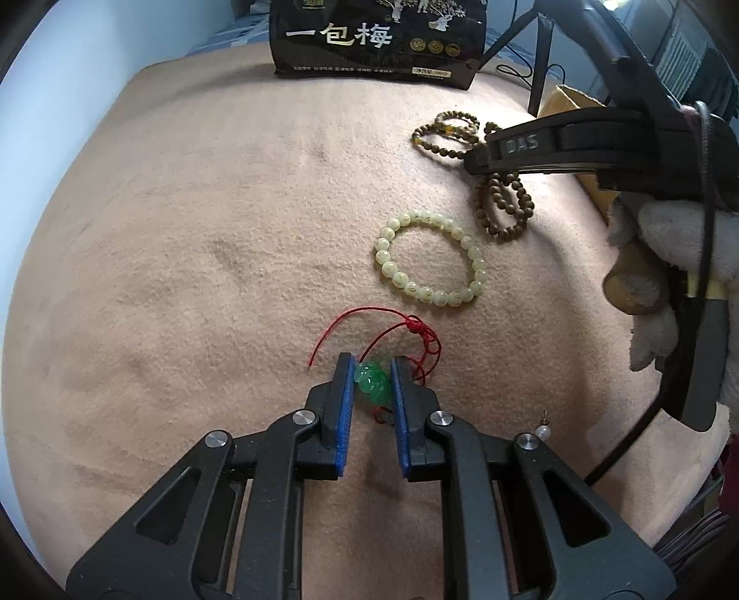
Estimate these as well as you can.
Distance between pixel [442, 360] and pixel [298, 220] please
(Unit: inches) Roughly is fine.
4in.
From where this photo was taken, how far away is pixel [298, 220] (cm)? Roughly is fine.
15cm.
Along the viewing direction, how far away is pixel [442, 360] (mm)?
129mm.
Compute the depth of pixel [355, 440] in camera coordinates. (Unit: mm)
111mm.
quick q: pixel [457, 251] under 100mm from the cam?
No.
